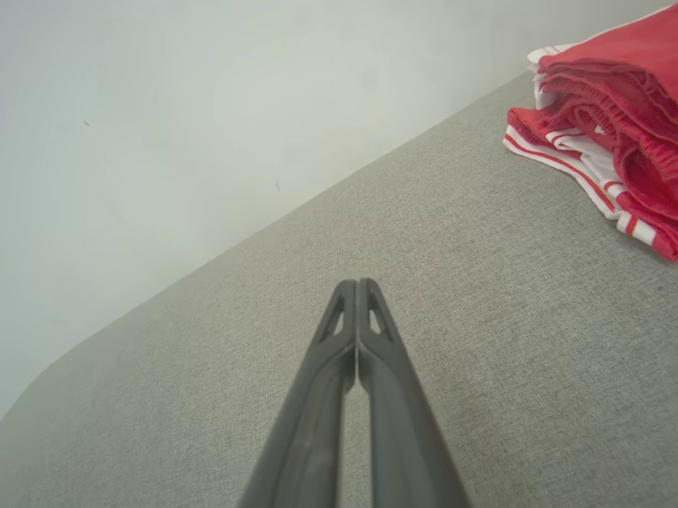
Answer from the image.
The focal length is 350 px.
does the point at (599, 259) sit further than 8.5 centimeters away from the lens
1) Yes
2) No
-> 1
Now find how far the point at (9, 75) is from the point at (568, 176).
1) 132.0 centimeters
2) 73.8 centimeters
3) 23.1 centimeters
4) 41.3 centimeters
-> 2
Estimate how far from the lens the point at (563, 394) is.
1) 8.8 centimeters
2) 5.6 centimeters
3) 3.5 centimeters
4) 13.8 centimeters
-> 4
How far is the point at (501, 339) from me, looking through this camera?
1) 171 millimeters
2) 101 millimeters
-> 1
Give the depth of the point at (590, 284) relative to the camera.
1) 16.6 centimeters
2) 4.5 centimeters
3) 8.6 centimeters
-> 1
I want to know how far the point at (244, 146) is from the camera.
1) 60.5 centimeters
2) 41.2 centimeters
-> 1
